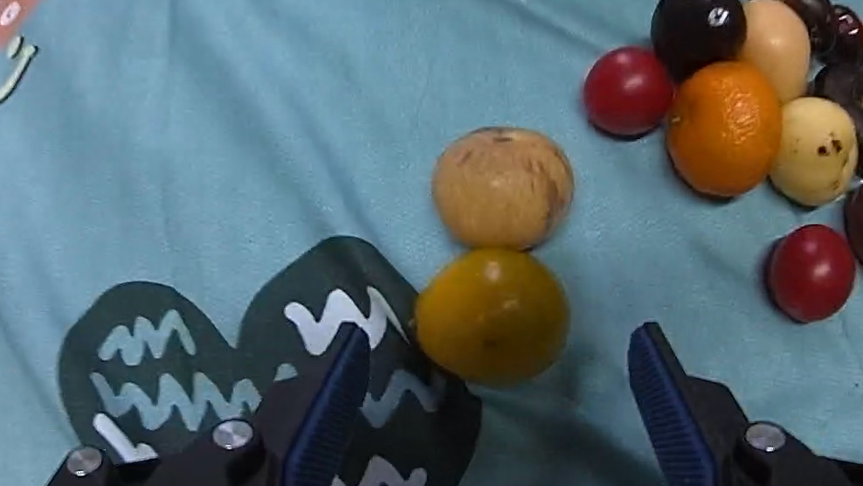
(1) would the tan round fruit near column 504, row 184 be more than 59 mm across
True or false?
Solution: False
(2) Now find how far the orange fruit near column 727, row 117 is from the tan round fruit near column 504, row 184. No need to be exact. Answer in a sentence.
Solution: The distance from the tan round fruit near column 504, row 184 to the orange fruit near column 727, row 117 is 73 mm.
